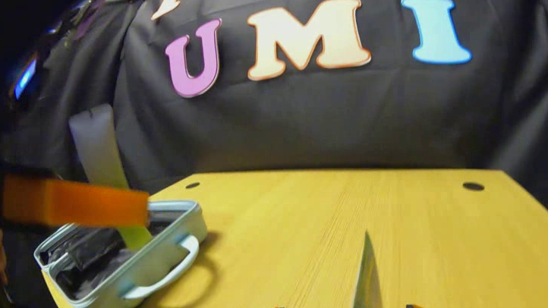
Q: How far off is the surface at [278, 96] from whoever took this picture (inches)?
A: 28.7 inches
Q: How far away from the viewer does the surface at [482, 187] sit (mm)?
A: 415 millimetres
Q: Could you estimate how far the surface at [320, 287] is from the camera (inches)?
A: 9.8 inches
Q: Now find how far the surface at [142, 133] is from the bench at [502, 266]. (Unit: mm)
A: 1214 millimetres
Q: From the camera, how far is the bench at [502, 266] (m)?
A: 0.175 metres
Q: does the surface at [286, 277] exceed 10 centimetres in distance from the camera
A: yes
